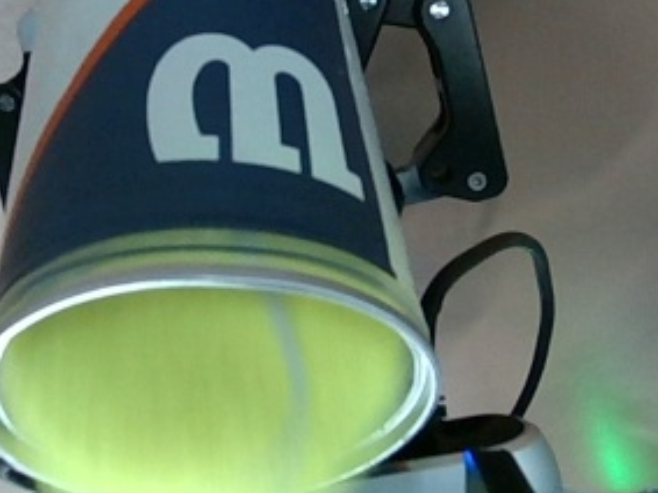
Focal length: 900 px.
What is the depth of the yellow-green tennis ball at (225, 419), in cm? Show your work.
Real size: about 6.2 cm
Edges: (10, 419), (387, 419)
Apparent size = 387 - 10 = 377 px
Depth = focal length * real size / apparent size = 900 * 6.2 / 377 = 14.8 cm
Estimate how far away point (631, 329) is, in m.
0.569
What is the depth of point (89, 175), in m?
0.133
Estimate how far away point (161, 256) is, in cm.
12.0
